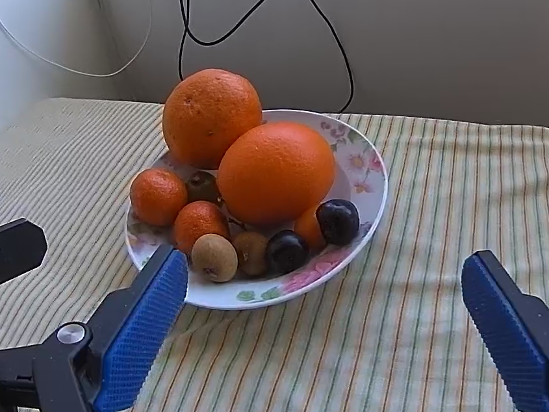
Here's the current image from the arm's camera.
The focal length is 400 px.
What does the dark round fruit @ (338, 218) measure across?
=> The estimated width of the dark round fruit @ (338, 218) is 0.9 inches.
Distance, the dark round fruit @ (338, 218) to the flowered white plate @ (360, 179)?
=> The distance from the dark round fruit @ (338, 218) to the flowered white plate @ (360, 179) is 2.0 inches.
